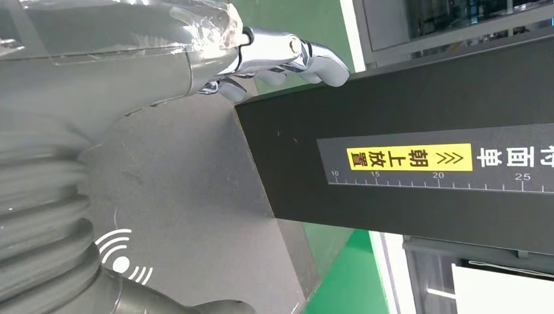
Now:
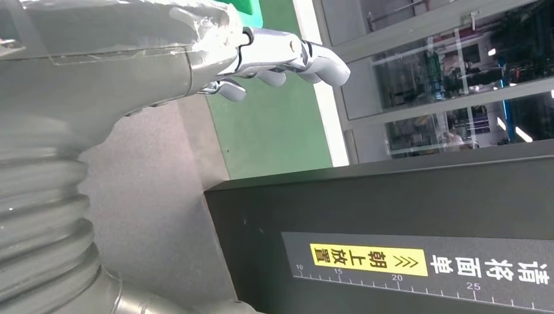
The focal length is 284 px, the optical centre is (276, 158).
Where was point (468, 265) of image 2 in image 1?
[520, 155]
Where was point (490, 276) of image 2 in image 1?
[545, 164]
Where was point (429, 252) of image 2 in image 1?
[477, 145]
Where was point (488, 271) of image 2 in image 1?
[543, 160]
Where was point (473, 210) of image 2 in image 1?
[537, 93]
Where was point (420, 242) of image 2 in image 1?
[467, 135]
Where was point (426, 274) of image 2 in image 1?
[471, 169]
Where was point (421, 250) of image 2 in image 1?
[468, 144]
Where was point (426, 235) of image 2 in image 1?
[475, 128]
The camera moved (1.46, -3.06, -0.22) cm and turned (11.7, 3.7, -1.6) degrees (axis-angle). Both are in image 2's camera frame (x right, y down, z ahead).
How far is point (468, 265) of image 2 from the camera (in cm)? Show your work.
Match in image 1: (520, 155)
Lens distortion: small
With the camera's turn undone = (520, 155) rotated by (-11.7, -3.7, 1.6) degrees = (494, 219)
Shift in y = 219 - 265 = -46 px
Pixels from centre = 219 - 158 = 61 px
Depth = (focal length * move down - pixels from centre * move ahead) / shift = (284 * (-3.06) - 61 * (-0.22)) / (-46) = (-869.04 - (-13.42)) / (-46) = -855.62 / (-46) = 18.6 cm
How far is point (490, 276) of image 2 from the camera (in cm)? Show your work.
Match in image 1: (545, 164)
Lens distortion: small
With the camera's turn undone = (545, 164) rotated by (-11.7, -3.7, 1.6) degrees = (518, 228)
Shift in y = 228 - 276 = -48 px
Pixels from centre = 228 - 158 = 70 px
Depth = (focal length * move down - pixels from centre * move ahead) / shift = (284 * (-3.06) - 70 * (-0.22)) / (-48) = (-869.04 - (-15.4)) / (-48) = -853.64 / (-48) = 17.8 cm
